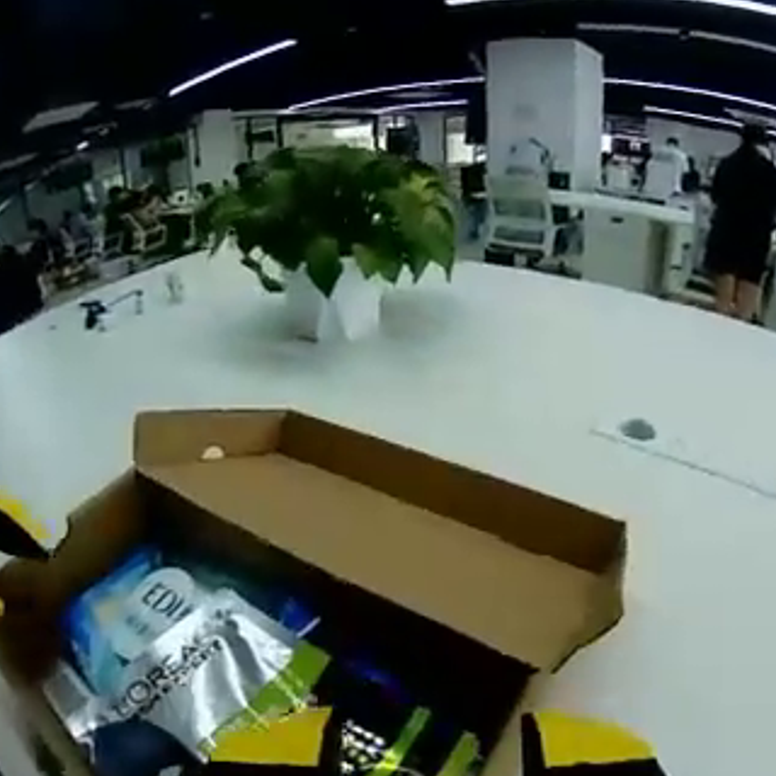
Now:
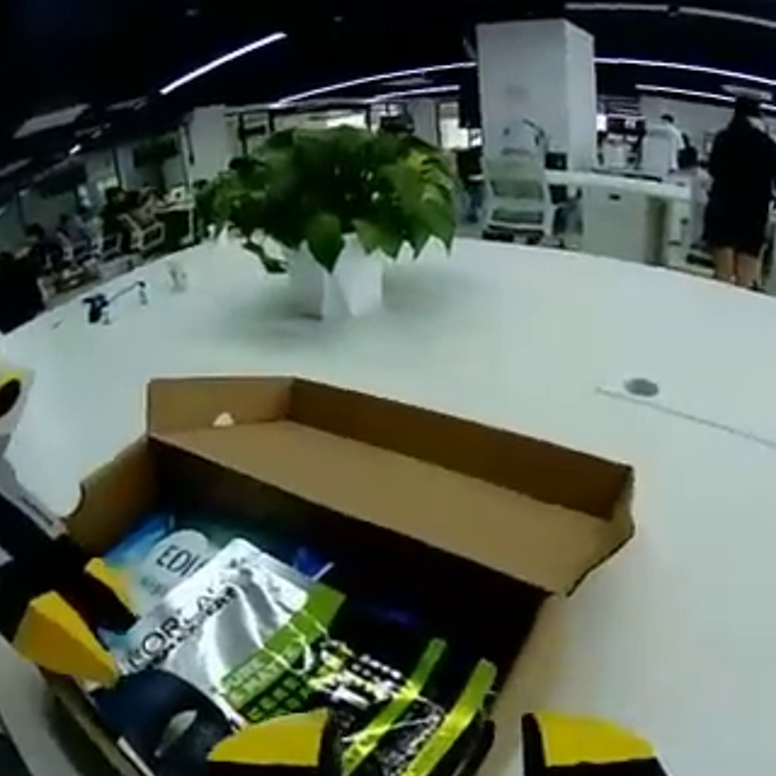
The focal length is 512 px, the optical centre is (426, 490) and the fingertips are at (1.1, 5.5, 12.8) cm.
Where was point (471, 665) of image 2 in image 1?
[454, 738]
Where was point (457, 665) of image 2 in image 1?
[440, 735]
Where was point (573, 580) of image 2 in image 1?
[559, 658]
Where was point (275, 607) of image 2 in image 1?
[260, 663]
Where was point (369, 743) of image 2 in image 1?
out of view
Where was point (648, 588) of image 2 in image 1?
[636, 645]
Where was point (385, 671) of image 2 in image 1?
[368, 737]
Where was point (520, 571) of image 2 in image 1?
[506, 645]
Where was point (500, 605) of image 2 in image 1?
[485, 682]
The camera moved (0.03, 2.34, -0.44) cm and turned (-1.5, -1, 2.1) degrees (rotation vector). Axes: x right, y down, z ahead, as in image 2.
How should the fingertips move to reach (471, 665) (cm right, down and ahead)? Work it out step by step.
Match in image 1: (454, 738)
Lens distortion: too large to triangulate
Estimated depth: about 19.6 cm
Right of the camera: about 1.8 cm
Down from the camera: about 7.0 cm
From the fingertips = (right, down, depth) - fingertips = (1.8, 7.0, 19.6) - (1.1, 5.5, 12.8) = (0.7, 1.5, 6.8) cm
Is that point where the fingertips would close? no
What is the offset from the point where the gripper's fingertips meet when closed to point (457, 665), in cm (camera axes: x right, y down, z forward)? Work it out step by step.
Match in image 1: (440, 735)
Lens distortion: too large to triangulate
Estimated depth: about 19.7 cm
Right of the camera: about 1.2 cm
Down from the camera: about 7.0 cm
From the fingertips = (right, down, depth) - fingertips = (1.2, 7.0, 19.7) - (1.1, 5.5, 12.8) = (0.1, 1.5, 6.9) cm
Is that point where the fingertips would close? no
